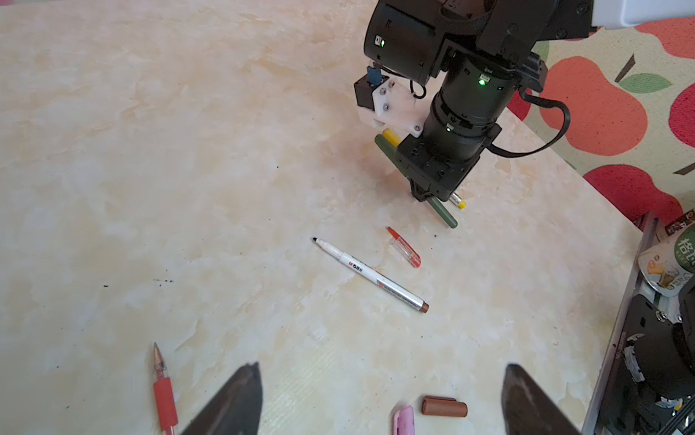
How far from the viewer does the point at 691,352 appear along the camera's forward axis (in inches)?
13.46

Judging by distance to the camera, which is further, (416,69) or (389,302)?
(389,302)

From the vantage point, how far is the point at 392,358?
0.351 m

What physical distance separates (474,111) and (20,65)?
44.3 centimetres

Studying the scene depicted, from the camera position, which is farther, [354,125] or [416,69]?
[354,125]

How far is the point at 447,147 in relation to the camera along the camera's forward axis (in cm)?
32.7

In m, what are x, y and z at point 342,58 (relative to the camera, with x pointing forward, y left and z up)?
(0.558, 0.007, 0.232)

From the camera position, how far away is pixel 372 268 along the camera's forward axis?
39.2 centimetres

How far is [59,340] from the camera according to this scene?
0.952 ft

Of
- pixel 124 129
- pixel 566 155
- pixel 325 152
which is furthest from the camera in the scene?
pixel 566 155

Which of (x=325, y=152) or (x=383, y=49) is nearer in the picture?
(x=383, y=49)

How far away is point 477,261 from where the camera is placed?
43.8cm

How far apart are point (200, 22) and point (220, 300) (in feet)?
1.202

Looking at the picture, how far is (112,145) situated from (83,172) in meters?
0.035

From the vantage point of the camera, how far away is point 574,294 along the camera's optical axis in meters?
0.458

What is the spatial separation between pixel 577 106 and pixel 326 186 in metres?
0.500

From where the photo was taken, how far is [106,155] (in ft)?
1.202

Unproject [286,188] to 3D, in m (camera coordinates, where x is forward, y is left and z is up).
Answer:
(0.408, 0.064, 0.031)

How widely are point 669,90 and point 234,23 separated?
26.19 inches

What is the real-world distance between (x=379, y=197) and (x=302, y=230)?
0.348 ft

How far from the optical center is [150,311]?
314 mm

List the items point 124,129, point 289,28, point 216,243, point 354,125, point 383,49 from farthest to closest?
1. point 289,28
2. point 354,125
3. point 124,129
4. point 216,243
5. point 383,49

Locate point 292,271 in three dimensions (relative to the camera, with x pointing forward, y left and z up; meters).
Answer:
(0.364, 0.050, -0.046)
